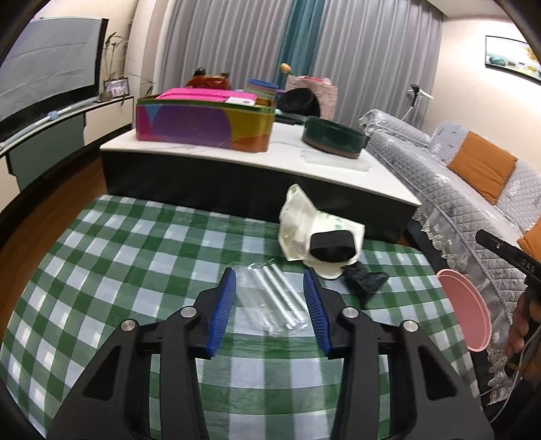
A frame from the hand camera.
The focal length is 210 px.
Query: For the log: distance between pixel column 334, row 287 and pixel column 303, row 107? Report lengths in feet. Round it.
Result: 2 feet
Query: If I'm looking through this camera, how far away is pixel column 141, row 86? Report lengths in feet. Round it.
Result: 4 feet
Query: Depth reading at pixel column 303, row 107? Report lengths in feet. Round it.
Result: 2 feet
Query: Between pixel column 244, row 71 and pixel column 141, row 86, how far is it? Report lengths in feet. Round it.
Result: 3 feet
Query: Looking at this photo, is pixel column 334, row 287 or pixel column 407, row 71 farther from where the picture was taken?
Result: Pixel column 407, row 71
